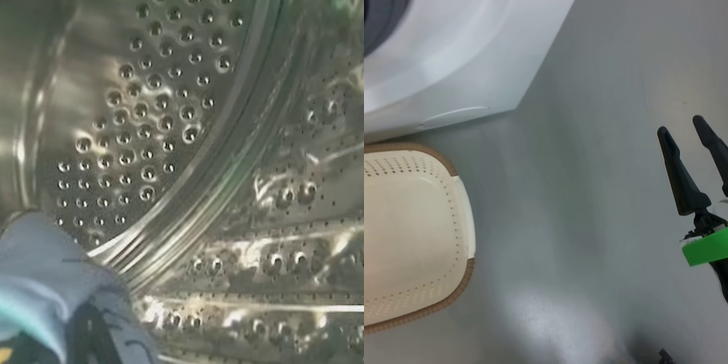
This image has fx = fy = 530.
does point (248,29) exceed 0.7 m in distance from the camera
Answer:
no
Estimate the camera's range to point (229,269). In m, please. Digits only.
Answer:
0.318
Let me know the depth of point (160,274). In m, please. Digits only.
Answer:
0.358
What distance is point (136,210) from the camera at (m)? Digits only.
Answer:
0.356
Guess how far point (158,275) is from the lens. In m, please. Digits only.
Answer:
0.358
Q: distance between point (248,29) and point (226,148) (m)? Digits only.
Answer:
0.070
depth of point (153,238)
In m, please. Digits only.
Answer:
0.362
